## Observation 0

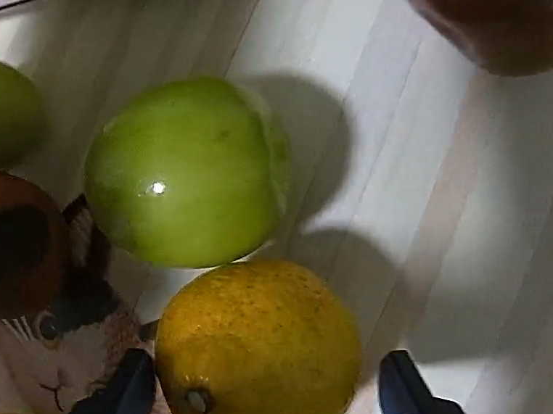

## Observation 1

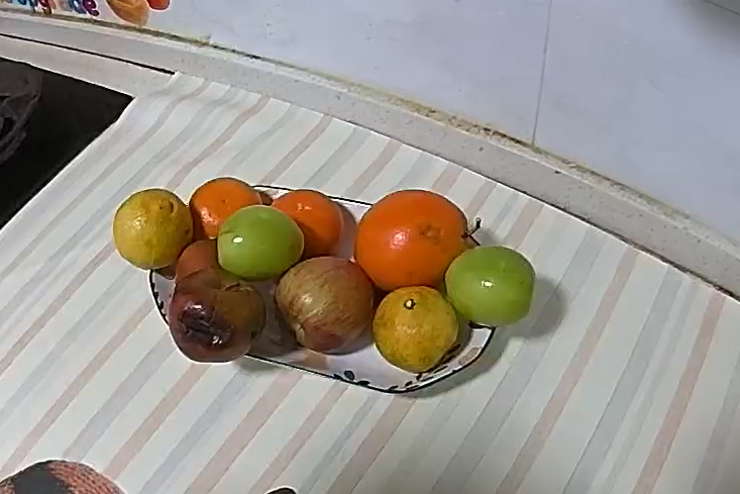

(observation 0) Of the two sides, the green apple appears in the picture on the left.
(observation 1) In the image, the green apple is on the right.
